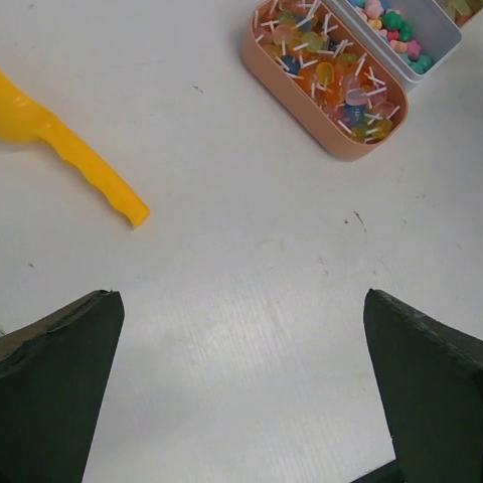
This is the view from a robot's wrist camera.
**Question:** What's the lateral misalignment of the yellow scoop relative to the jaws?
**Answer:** 7.4in to the left.

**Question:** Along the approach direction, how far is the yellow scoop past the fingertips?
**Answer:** About 8.8in.

